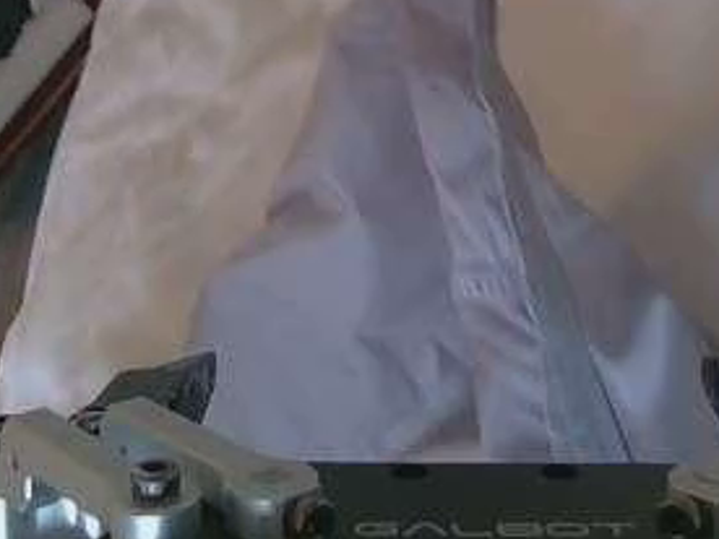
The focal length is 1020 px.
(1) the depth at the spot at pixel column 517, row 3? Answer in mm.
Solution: 461 mm
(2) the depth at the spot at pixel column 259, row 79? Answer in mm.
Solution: 635 mm
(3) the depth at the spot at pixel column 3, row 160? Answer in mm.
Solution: 3461 mm
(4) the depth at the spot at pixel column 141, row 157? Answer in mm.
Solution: 758 mm
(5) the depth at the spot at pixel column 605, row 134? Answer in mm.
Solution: 375 mm
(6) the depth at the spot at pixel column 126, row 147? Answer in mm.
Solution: 811 mm
